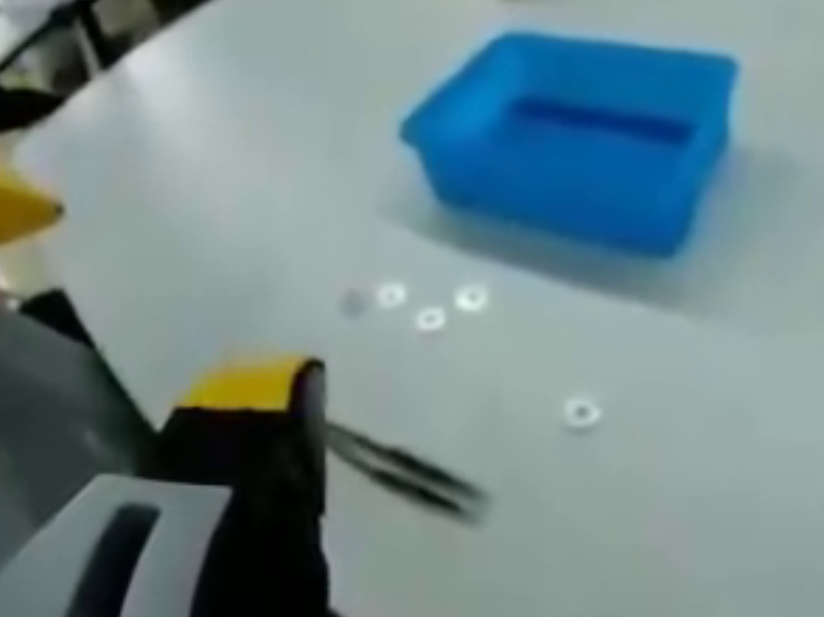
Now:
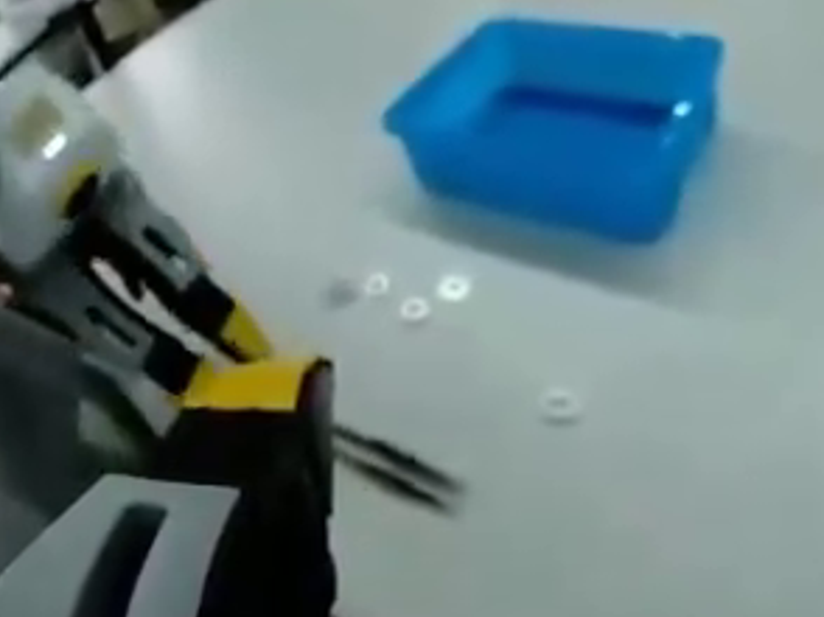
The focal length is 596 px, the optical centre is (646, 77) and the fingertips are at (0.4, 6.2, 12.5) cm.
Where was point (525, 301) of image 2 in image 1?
[543, 312]
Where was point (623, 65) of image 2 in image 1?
[640, 83]
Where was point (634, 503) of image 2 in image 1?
[654, 510]
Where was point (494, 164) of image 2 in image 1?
[512, 175]
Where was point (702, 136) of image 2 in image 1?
[716, 152]
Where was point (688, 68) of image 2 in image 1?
[705, 87]
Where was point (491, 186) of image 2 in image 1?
[509, 197]
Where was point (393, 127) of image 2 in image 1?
[408, 137]
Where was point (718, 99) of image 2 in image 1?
[733, 117]
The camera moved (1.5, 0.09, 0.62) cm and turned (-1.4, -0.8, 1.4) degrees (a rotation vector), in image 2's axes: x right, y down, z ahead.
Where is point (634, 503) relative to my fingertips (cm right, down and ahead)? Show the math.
Match in image 1: (654, 510)
Lens distortion: too large to triangulate
Depth ≈ 18.2 cm
Right of the camera ≈ -0.4 cm
Down from the camera ≈ 16.0 cm
From the fingertips = (right, down, depth) − fingertips = (-0.4, 16.0, 18.2) − (0.4, 6.2, 12.5) = (-0.8, 9.8, 5.7) cm
If I closed now, would that point be between the fingertips? no
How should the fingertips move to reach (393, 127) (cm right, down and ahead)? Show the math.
Match in image 1: (408, 137)
Lens distortion: too large to triangulate
Depth ≈ 31.0 cm
Right of the camera ≈ -14.1 cm
Down from the camera ≈ 2.8 cm
From the fingertips = (right, down, depth) − fingertips = (-14.1, 2.8, 31.0) − (0.4, 6.2, 12.5) = (-14.5, -3.4, 18.5) cm
If I closed now, would that point be between the fingertips? no
